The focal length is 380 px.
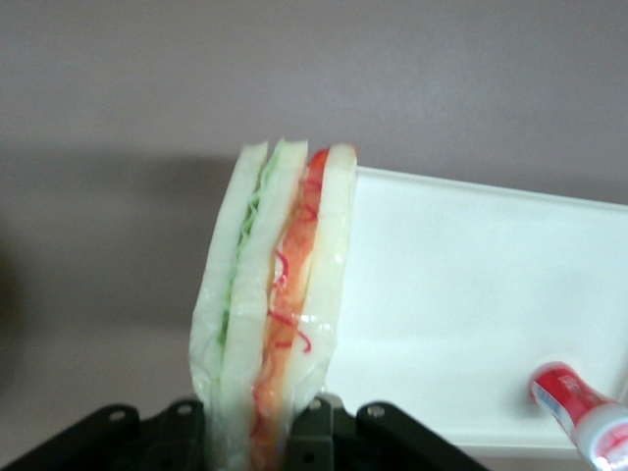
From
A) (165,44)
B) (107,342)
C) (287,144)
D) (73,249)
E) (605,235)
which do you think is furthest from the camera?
(605,235)

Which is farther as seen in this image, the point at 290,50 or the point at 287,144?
the point at 290,50

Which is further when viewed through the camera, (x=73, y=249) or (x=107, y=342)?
(x=107, y=342)

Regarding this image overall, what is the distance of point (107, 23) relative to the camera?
0.878 ft

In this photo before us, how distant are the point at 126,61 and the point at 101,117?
45 mm

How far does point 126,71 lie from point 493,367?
16.34 inches

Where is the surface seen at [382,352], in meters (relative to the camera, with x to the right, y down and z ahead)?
(0.062, 0.105, 0.358)

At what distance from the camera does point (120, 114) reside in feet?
0.929

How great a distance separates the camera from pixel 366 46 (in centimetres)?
29.1

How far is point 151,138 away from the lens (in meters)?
0.290

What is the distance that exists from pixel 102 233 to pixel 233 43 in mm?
179

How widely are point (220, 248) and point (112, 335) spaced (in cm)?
25.7

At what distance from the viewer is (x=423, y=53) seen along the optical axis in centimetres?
29.7

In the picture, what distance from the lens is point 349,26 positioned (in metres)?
0.286

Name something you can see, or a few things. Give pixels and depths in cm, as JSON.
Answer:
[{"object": "sandwich", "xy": [280, 294], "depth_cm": 11.4}]

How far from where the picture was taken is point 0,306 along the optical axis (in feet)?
1.015

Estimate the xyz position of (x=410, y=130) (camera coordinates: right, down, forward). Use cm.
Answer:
(7.7, -9.0, 31.0)

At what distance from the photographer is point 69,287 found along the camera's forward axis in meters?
0.311
